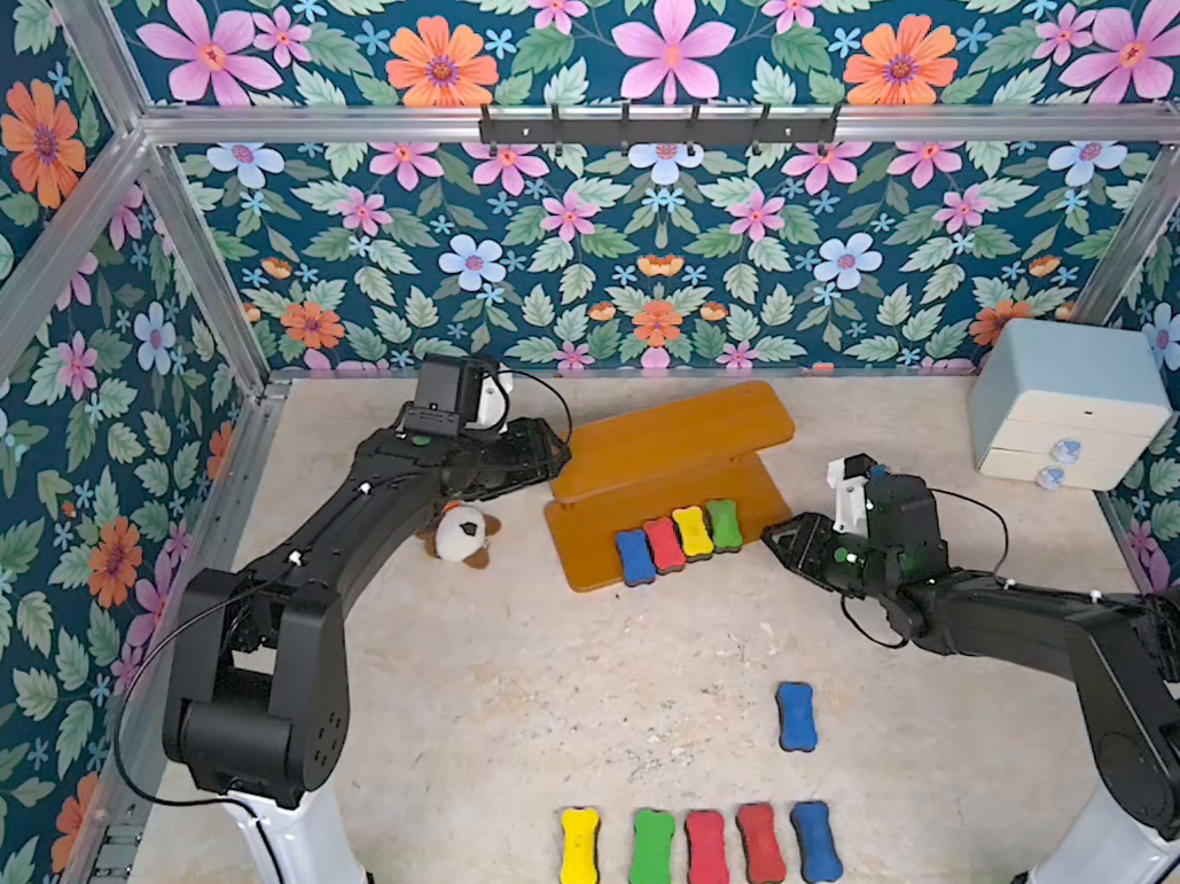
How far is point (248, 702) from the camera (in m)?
0.506
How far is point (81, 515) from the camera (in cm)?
90.4
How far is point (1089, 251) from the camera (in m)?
1.107
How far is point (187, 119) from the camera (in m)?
0.954
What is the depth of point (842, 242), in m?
1.110
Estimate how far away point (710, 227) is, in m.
1.084
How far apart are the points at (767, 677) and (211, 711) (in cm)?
61.0
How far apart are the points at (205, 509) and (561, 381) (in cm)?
52.2
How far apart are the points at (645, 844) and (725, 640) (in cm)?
23.8
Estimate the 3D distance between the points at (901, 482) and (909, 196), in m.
0.438
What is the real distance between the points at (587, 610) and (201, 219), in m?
0.695
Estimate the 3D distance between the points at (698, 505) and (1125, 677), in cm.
58.7
